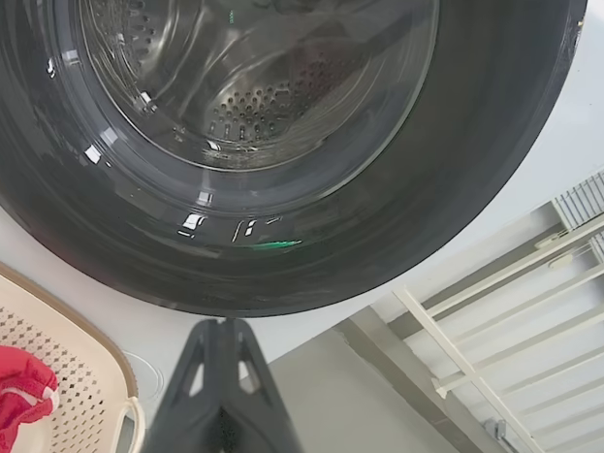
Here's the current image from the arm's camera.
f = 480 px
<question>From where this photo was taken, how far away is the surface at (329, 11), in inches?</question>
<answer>16.3 in</answer>
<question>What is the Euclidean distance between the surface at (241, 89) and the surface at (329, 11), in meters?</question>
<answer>0.096 m</answer>
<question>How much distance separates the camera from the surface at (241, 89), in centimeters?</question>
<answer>44.6 cm</answer>
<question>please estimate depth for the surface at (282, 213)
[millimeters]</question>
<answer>472 mm</answer>
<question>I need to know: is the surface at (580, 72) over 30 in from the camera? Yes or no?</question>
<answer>no</answer>
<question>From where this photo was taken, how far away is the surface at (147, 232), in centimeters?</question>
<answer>44.3 cm</answer>
